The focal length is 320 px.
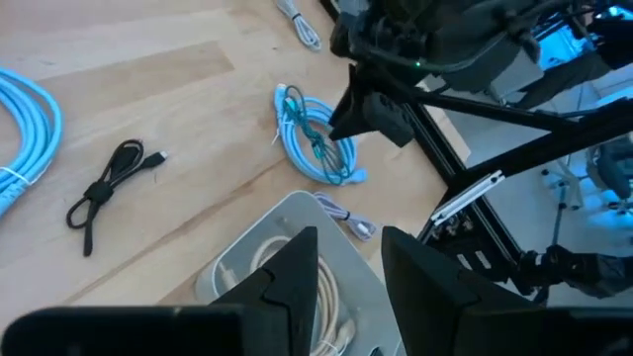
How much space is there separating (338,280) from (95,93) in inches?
13.11

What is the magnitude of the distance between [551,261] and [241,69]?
68.3cm

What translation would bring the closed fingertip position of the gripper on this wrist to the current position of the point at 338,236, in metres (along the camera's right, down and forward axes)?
(0.012, 0.043, 0.246)

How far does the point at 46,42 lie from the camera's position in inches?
12.40

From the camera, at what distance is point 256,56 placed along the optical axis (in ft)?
1.561

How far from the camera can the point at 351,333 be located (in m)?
0.366

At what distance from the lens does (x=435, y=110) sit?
2.391ft

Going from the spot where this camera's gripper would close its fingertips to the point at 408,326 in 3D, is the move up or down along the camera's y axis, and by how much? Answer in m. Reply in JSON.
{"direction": "down", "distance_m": 0.019}

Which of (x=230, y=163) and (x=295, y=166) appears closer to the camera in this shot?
(x=230, y=163)

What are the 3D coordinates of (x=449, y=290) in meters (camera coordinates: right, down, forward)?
(0.026, 0.022, 0.064)

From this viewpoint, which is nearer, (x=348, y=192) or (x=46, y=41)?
(x=46, y=41)

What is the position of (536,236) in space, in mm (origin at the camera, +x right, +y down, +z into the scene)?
(2041, 522, 2978)

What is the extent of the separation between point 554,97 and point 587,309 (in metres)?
3.893

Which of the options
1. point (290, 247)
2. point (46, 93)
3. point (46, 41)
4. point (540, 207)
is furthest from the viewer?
point (540, 207)

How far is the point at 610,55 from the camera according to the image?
8.525 ft

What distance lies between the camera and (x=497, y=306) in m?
0.058

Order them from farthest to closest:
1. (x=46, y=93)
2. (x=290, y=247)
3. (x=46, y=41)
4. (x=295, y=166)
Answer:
1. (x=295, y=166)
2. (x=46, y=41)
3. (x=46, y=93)
4. (x=290, y=247)

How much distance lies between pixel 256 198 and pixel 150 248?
5.08 inches

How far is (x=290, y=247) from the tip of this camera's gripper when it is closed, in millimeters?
28

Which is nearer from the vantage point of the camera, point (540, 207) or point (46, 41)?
point (46, 41)

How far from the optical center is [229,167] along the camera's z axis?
385 mm

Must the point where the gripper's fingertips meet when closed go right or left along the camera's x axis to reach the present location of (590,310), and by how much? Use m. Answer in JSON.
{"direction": "right", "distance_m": 0.021}

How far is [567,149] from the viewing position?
504 millimetres

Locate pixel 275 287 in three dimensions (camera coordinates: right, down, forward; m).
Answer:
(-0.009, 0.022, 0.065)

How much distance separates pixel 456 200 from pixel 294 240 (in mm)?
562

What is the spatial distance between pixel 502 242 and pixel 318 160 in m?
0.469

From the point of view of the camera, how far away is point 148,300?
0.288 metres
